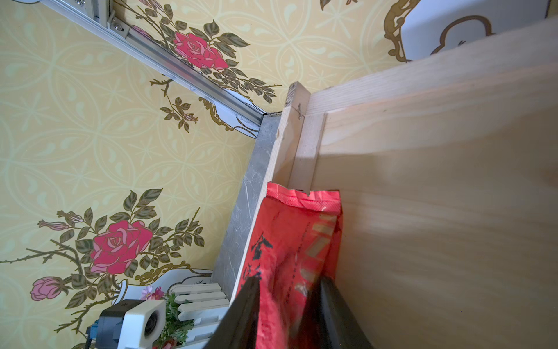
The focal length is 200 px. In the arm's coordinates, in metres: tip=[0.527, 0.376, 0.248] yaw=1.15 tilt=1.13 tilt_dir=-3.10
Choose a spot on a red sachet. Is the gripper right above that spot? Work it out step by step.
Red sachet: pixel (295, 240)
Where the gripper would land: (286, 287)
Gap right in the image ~ 0.008 m
Gap up in the image ~ 0.020 m
Image right, in the arm's axes = (cos(yaw), sin(yaw)) = (cos(1.15), sin(1.15)) = (0.408, 0.913)
Image up, in the arm's axes = (-sin(yaw), cos(yaw)) = (-0.913, 0.408)
Move = gap right * image right + gap up * image up = 0.008 * (0.408, 0.913) + 0.020 * (-0.913, 0.408) = (-0.015, 0.015) m
New position = tip + move = (0.527, 0.376) + (-0.015, 0.015) = (0.512, 0.391) m
Length of the move = sqrt((-0.015)**2 + 0.015**2) = 0.021 m
Lined up (within 0.02 m)? 0.021 >= 0.02, so no
